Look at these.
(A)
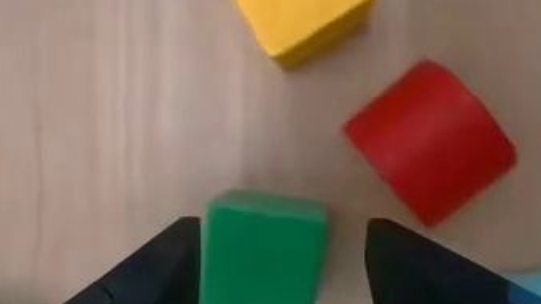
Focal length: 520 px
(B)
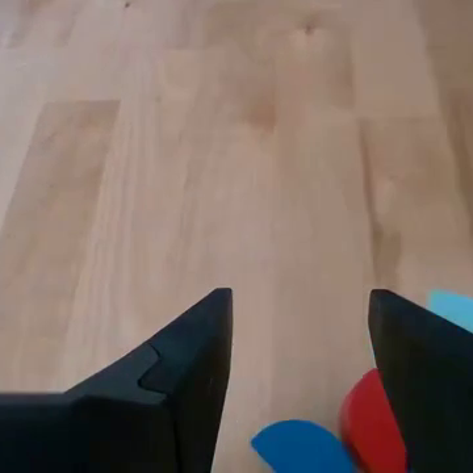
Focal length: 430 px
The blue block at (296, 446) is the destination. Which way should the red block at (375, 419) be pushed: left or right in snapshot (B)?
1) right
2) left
2
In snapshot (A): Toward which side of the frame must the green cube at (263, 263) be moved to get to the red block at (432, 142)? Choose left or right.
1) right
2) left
1
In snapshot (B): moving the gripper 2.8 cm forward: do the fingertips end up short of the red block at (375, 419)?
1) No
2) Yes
1
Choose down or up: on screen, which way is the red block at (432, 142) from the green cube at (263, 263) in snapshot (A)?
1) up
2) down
1
